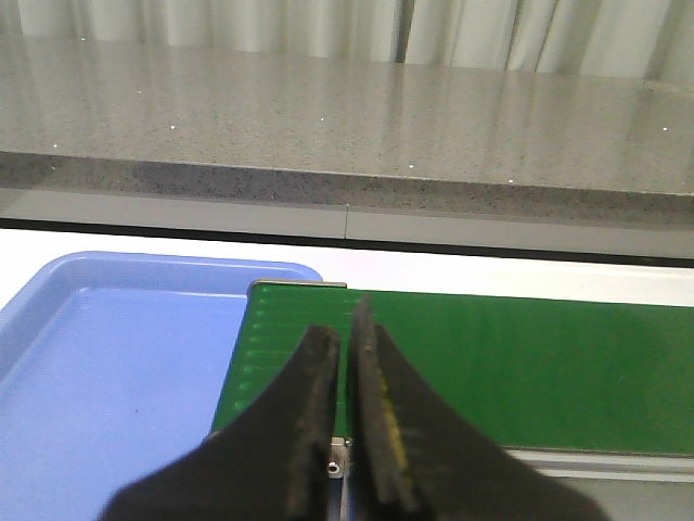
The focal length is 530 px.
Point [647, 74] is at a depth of 1086 mm.
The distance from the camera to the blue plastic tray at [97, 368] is 431 mm.
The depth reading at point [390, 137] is 687 mm.
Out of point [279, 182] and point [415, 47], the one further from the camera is point [415, 47].
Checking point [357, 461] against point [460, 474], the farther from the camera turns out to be point [357, 461].
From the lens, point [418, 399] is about 78 mm away.
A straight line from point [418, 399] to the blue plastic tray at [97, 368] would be 420 mm long.
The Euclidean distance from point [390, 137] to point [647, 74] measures 709 mm.
